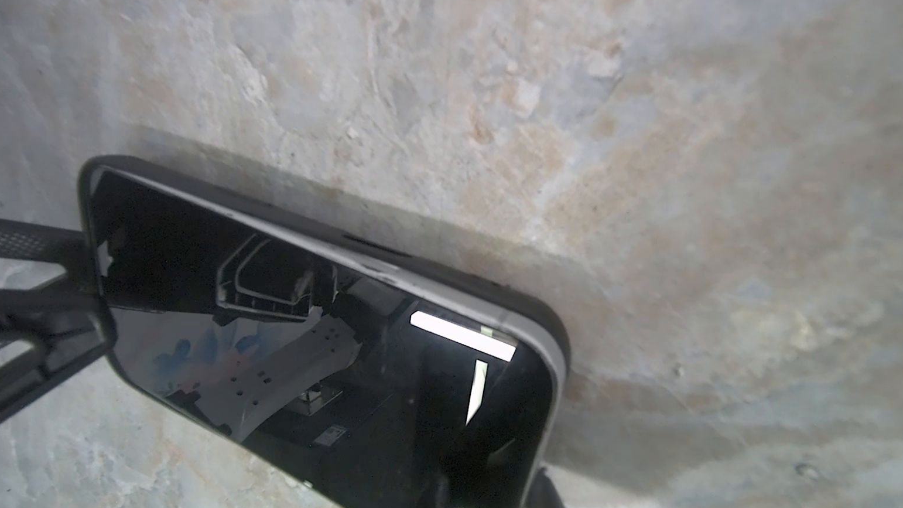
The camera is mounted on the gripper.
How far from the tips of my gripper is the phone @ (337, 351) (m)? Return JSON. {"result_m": 0.050}
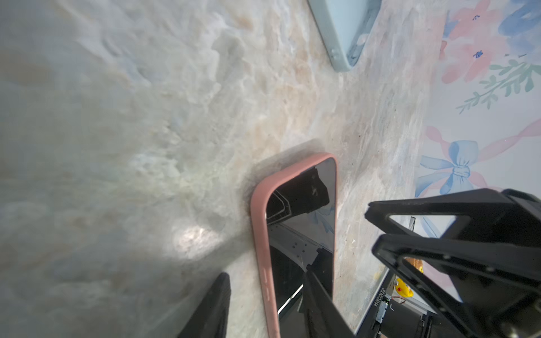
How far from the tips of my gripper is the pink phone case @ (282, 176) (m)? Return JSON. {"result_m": 0.050}
